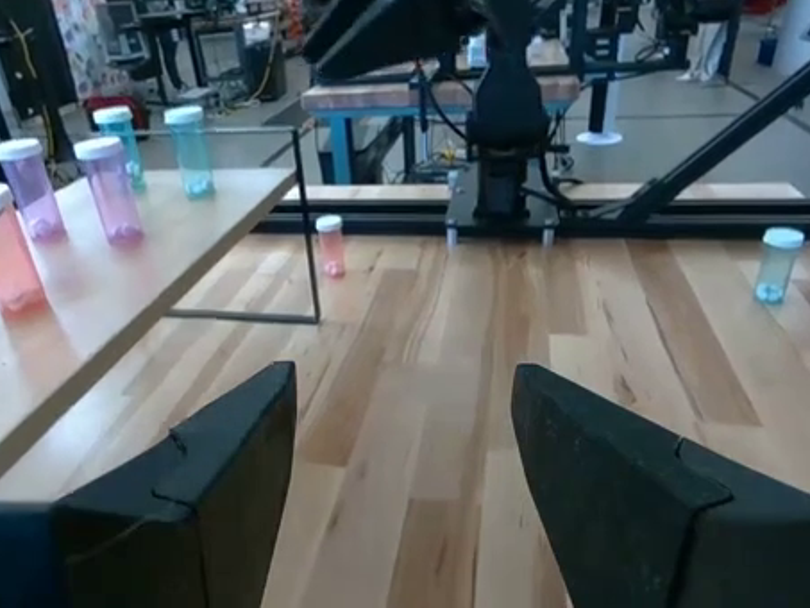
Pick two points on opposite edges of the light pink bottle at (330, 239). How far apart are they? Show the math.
Real span ~ 6.7 cm
Edges: (329, 215), (333, 275)
Span in the image = sqrt((333 - 329)**2 + (275 - 215)**2) = 60 px
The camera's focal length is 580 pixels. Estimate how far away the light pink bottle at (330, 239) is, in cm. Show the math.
Distance = focal length * real span / span in the image = 580 * 6.7 / 60 = 64.8 cm
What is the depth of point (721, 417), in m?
0.39
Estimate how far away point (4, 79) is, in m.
3.93
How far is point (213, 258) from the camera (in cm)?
35.5
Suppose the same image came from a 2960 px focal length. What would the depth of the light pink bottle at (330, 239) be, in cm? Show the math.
Distance = focal length * real span / span in the image = 2960 * 6.7 / 60 = 330.5 cm
